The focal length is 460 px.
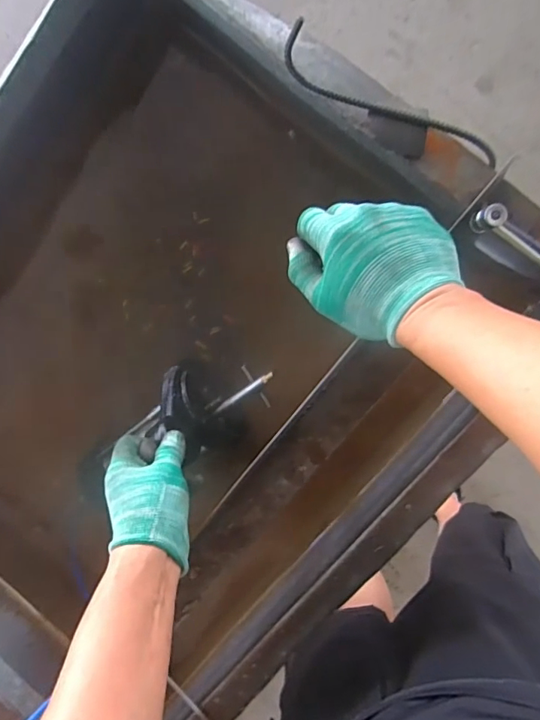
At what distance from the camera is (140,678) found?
1.041 feet

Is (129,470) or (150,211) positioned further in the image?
(150,211)

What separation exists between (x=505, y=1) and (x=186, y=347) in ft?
3.626

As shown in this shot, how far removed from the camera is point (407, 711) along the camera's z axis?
0.420 meters

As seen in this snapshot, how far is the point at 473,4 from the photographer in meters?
1.045

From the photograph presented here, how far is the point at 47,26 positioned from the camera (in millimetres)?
446

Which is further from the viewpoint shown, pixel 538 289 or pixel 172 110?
pixel 172 110

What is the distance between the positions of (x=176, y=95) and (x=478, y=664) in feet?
2.356

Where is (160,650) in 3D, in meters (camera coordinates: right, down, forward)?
(-0.081, 0.216, 0.344)

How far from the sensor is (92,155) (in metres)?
0.596

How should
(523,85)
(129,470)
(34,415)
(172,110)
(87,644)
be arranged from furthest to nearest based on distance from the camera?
(523,85)
(34,415)
(172,110)
(129,470)
(87,644)

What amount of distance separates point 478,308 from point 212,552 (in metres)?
0.334

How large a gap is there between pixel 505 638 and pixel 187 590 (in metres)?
0.323

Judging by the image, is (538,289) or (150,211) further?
(150,211)

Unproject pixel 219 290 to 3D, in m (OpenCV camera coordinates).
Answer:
(-0.069, -0.095, 0.630)

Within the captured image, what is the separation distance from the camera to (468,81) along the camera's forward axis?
3.549 ft

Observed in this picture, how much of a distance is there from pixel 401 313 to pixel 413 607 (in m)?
0.437

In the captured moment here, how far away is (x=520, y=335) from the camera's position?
0.861ft

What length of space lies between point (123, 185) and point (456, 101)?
0.883 meters

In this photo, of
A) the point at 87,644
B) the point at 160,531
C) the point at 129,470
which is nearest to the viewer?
the point at 87,644

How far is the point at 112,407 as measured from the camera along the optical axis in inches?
25.19

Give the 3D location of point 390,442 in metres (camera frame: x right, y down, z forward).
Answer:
(0.155, 0.106, 0.595)

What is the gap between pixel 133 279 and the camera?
633 mm
